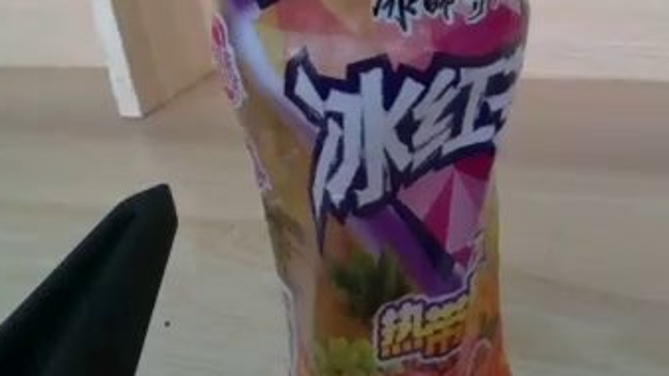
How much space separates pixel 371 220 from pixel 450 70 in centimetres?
3.0

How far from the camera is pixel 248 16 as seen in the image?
10.7 centimetres

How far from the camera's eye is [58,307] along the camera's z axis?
8.9 cm

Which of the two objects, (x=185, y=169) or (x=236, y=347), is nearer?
(x=236, y=347)

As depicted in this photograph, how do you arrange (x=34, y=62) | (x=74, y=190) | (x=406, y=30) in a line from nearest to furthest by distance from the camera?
1. (x=406, y=30)
2. (x=74, y=190)
3. (x=34, y=62)

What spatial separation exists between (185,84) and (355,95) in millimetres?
397

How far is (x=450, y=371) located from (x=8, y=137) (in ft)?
1.278

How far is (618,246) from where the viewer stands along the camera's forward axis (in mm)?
246

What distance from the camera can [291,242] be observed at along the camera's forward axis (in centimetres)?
12.9

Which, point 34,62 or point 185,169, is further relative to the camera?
point 34,62

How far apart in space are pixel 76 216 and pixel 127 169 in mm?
51

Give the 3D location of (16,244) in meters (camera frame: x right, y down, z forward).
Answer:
(-0.144, 0.026, 0.309)

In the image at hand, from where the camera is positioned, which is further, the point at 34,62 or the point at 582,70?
the point at 34,62

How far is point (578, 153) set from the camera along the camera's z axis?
317 mm

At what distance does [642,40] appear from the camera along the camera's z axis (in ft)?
1.190

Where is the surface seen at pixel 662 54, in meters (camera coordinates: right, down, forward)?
(0.186, -0.075, 0.361)

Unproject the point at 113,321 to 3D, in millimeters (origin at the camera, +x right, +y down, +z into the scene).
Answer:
(-30, 19, 92)

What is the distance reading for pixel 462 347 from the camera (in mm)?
137

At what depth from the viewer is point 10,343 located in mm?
82

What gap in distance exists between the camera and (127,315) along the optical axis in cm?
9.7

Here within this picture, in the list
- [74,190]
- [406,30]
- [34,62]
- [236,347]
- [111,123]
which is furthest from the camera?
[34,62]

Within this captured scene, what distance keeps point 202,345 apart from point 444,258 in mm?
129

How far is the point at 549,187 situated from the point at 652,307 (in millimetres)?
90
